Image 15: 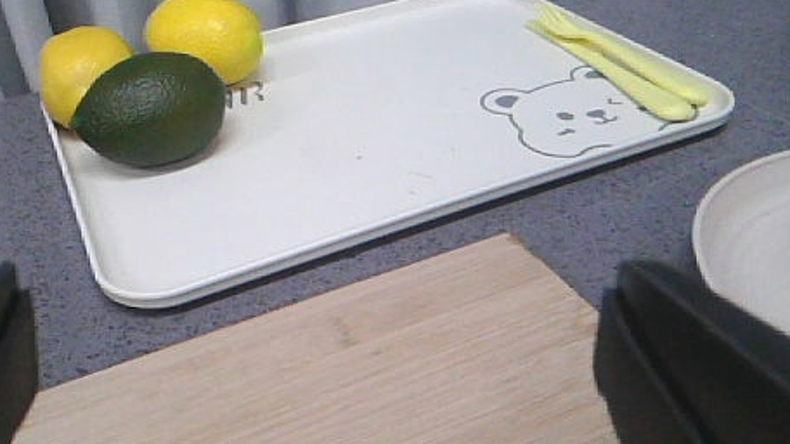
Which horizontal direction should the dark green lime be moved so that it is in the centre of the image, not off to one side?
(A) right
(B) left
A

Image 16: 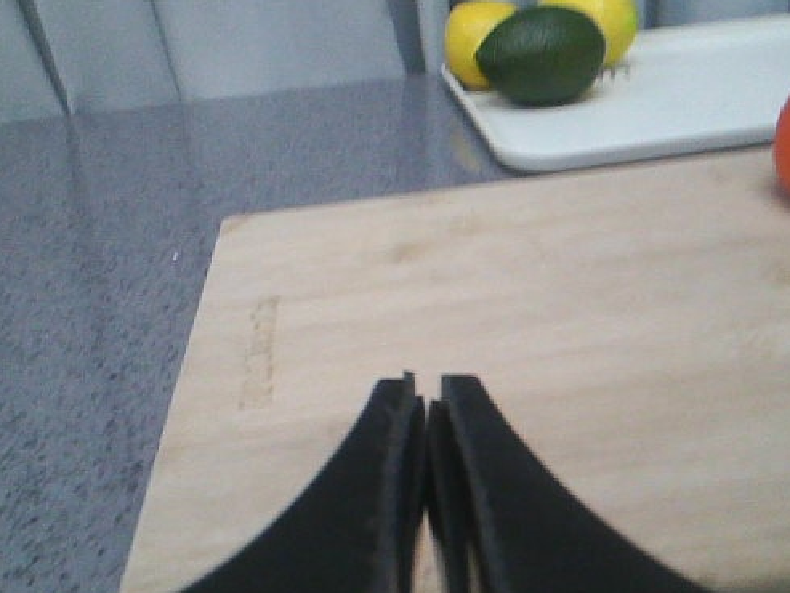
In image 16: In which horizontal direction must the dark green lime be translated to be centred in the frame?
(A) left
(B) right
A

